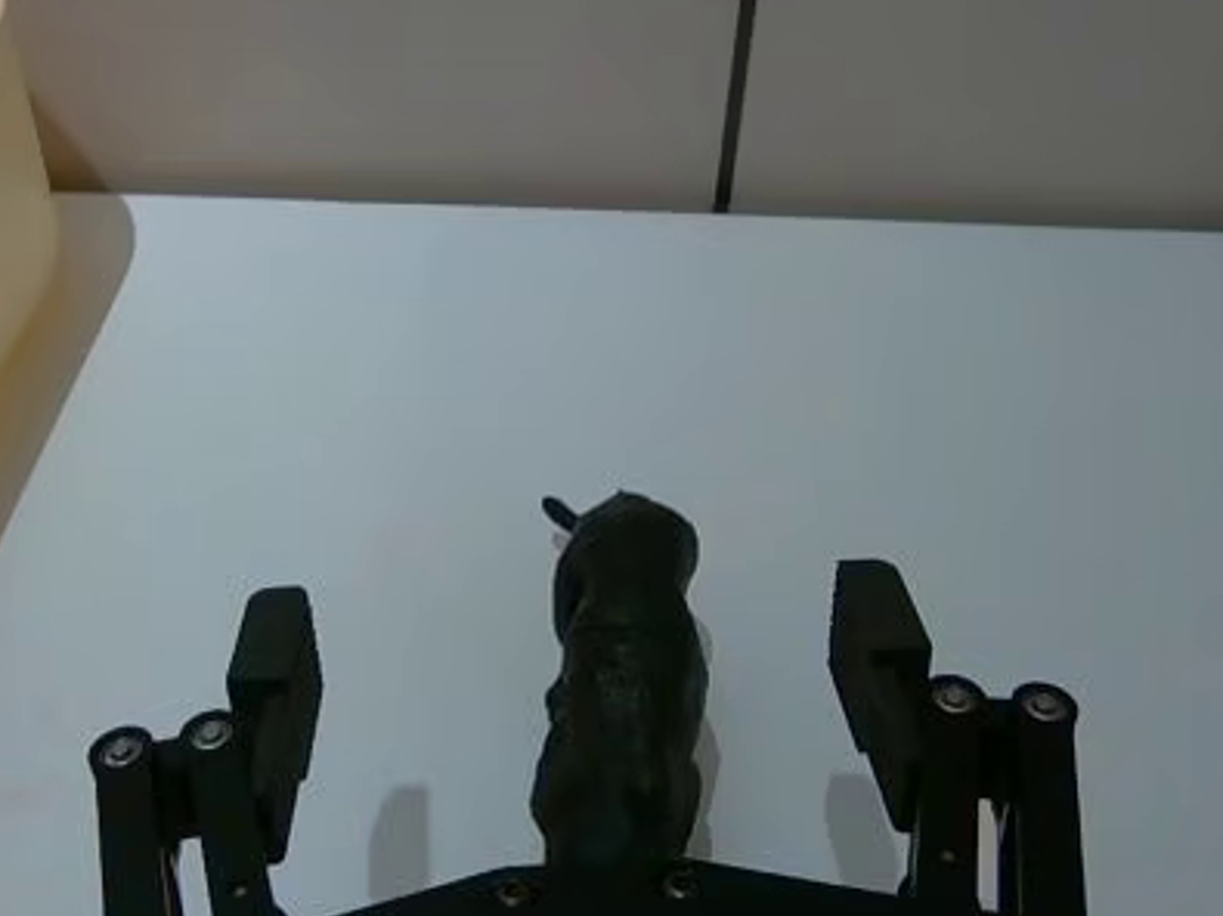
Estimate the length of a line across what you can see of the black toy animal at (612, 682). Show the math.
True span ≈ 2.4 cm
Edges: (555, 679), (707, 687)
Apparent span = √((707 - 555)² + (687 - 679)²) = 152 px
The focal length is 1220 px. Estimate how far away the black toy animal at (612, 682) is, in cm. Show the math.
Distance from the camera = focal length · true span / apparent span = 1220 · 2.4 / 152 = 19.3 cm
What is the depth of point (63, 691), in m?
0.241
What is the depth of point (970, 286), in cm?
33.0
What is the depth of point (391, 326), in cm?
31.3
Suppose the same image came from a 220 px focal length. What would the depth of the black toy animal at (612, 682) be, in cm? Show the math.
Distance from the camera = focal length · true span / apparent span = 220 · 2.4 / 152 = 3.5 cm
